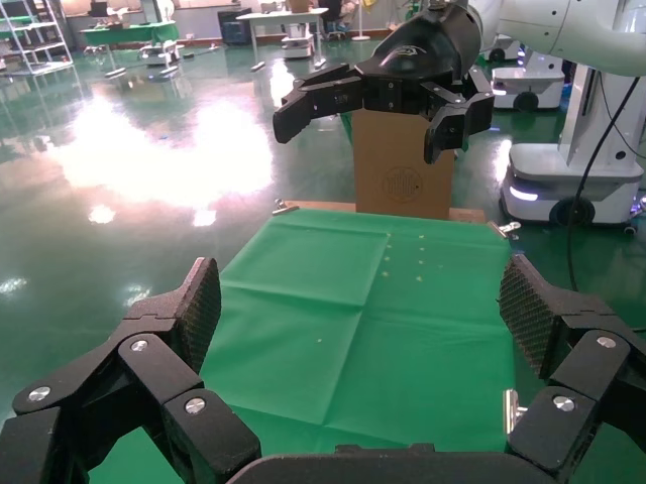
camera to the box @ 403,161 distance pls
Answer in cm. That's 166.6 centimeters.
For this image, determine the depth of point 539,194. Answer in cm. Maybe 209.6 centimeters.
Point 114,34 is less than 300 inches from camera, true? Yes.
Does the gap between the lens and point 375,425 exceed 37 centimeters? Yes.
